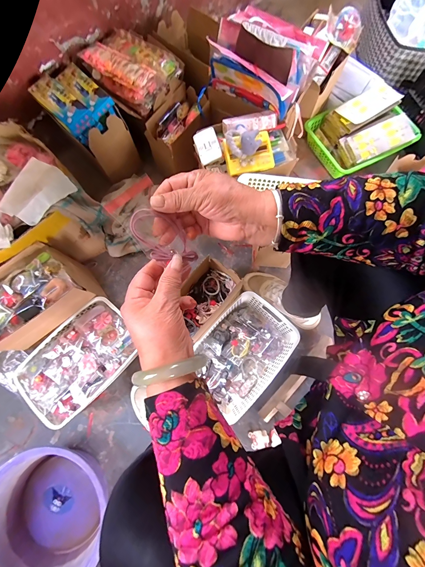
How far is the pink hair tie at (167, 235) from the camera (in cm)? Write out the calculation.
Endpoints: (146, 208), (188, 264)
Physical size ~ 7.6 cm
Apparent size = sqrt((188 - 146)**2 + (264 - 208)**2) = 70 px
Focal length ~ 260 px
Depth = focal length * physical size / apparent size = 260 * 7.6 / 70 = 28.2 cm
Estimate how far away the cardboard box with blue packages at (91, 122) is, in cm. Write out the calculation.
Endpoints: (46, 73), (138, 171)
Physical size ~ 40.0 cm
Apparent size = sqrt((138 - 46)**2 + (171 - 73)**2) = 134 px
Depth = focal length * physical size / apparent size = 260 * 40.0 / 134 = 77.6 cm
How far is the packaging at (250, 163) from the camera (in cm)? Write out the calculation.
Endpoints: (224, 158), (272, 150)
Physical size ~ 11.7 cm
Apparent size = sqrt((272 - 224)**2 + (158 - 150)**2) = 49 px
Depth = focal length * physical size / apparent size = 260 * 11.7 / 49 = 62.1 cm
